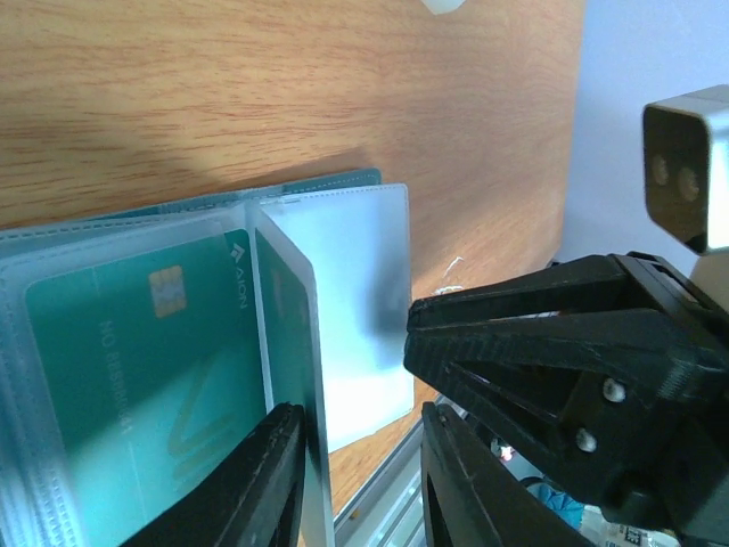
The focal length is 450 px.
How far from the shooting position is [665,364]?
0.12 meters

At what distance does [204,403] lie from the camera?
0.374 ft

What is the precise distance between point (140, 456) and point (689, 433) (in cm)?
14.7

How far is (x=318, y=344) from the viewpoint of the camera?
8.9 cm

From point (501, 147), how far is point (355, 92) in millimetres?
186

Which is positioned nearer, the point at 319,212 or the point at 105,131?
the point at 105,131

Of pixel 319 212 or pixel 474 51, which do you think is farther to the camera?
pixel 474 51

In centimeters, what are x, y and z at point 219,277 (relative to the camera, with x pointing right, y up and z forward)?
(-3.6, -0.2, 11.2)

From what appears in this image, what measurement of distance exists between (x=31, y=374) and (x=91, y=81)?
0.06 metres

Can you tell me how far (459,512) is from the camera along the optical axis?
68 millimetres

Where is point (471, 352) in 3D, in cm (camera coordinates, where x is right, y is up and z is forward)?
(3.6, -2.7, 14.5)

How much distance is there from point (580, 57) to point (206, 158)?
0.55 meters

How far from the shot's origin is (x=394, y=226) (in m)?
0.17

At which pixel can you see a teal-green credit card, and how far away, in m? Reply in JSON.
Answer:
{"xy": [138, 377], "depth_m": 0.098}

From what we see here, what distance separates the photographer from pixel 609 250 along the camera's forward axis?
1.967 ft

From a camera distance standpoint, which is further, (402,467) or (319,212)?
(402,467)

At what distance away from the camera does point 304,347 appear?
0.09 meters

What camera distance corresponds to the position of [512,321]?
0.14 m
